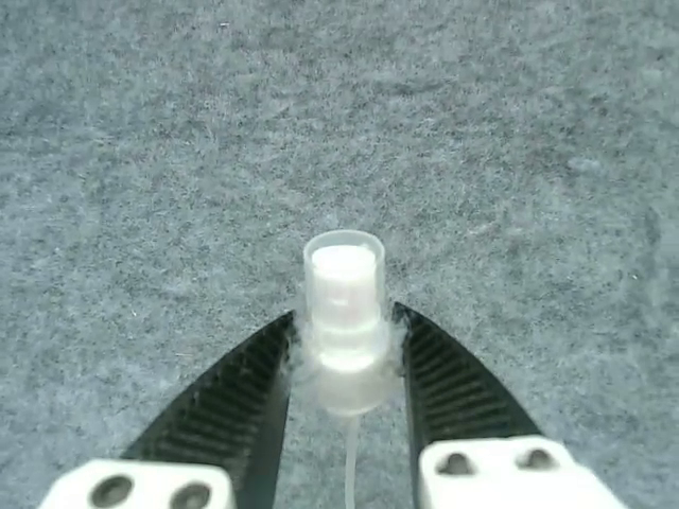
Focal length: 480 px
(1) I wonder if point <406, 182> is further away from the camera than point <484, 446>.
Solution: yes
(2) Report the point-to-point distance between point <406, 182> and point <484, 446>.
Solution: about 125 mm
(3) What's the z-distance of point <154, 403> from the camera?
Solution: about 189 mm
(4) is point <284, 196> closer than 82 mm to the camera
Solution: no
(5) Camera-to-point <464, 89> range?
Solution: about 187 mm
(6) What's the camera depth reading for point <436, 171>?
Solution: about 187 mm
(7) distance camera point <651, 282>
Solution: about 183 mm
